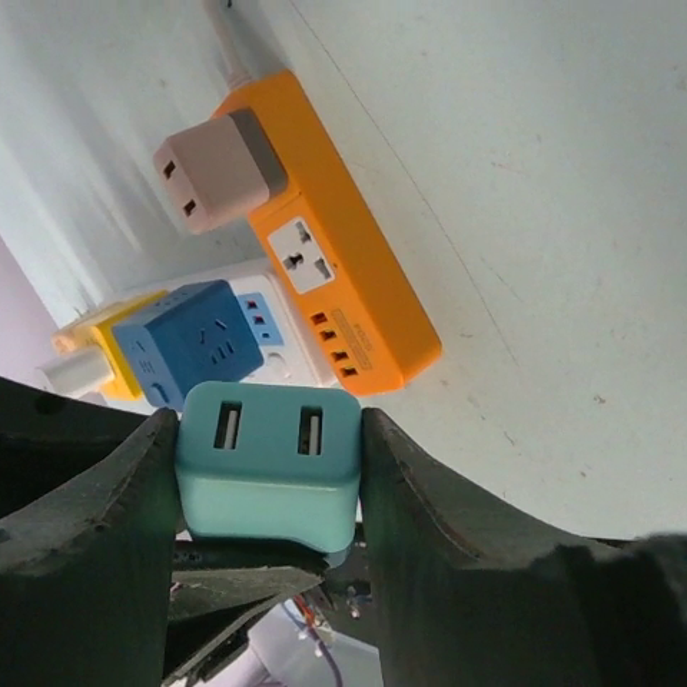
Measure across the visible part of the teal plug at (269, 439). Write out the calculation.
Physical size ~ 3.5 cm
Endpoints: (263, 537), (273, 386)
Size in pixels = sqrt((273 - 263)**2 + (537 - 386)**2) = 151 px
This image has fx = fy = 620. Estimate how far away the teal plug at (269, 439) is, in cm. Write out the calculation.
Distance from the camera = focal length * physical size / size in pixels = 620 * 3.5 / 151 = 14.4 cm
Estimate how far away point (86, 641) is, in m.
0.074
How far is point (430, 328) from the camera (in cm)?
29.9
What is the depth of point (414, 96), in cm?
24.3
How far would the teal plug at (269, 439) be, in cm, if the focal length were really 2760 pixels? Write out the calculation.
Distance from the camera = focal length * physical size / size in pixels = 2760 * 3.5 / 151 = 64.0 cm
